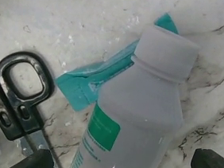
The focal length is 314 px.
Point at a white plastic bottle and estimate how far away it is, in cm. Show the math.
Pixel: (128, 127)
Edge pixels: (95, 105), (169, 143)
Size in pixels = √((169 - 95)² + (143 - 105)²) = 83 px
Real size ≈ 4.1 cm
Depth = focal length · real size / size in pixels = 314 · 4.1 / 83 = 15.5 cm
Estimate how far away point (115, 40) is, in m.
0.177
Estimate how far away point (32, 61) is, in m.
0.181
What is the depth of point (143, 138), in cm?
14.7
